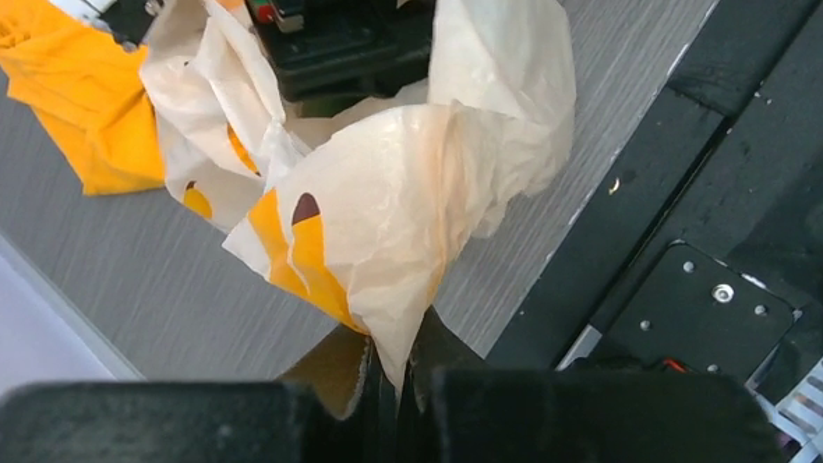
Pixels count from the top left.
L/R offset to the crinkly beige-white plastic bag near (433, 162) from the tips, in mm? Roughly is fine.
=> right 8
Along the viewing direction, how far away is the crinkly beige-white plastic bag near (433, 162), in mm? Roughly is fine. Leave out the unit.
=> 105
